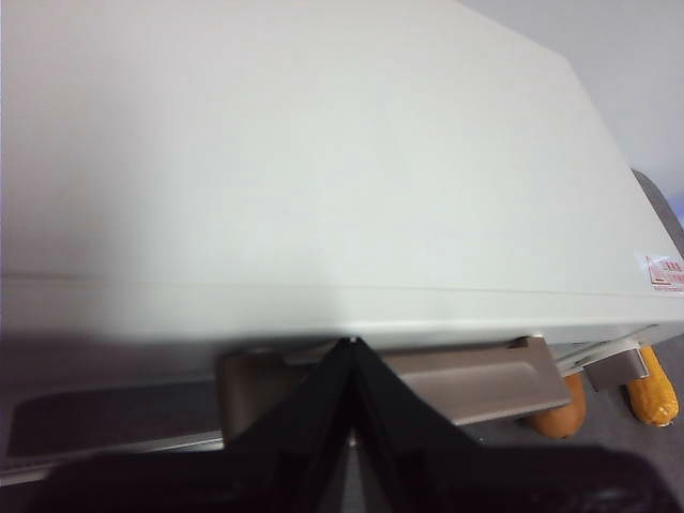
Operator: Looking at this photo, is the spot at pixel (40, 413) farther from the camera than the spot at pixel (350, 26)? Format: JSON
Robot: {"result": false}
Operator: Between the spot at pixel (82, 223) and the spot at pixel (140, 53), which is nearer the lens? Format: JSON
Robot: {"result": "spot at pixel (82, 223)"}
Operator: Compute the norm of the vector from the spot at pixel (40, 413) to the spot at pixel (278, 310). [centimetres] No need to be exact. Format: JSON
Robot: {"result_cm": 9}
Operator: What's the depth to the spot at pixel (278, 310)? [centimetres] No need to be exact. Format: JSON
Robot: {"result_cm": 12}
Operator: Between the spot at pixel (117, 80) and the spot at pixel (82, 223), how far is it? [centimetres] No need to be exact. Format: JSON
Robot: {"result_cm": 5}
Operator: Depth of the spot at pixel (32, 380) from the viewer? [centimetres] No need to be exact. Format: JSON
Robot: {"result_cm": 11}
